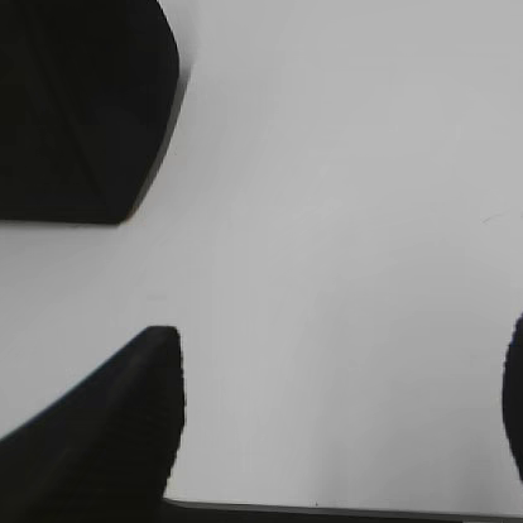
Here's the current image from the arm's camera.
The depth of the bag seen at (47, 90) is 0.31 m.
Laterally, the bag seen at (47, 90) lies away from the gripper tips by 0.15 m left.
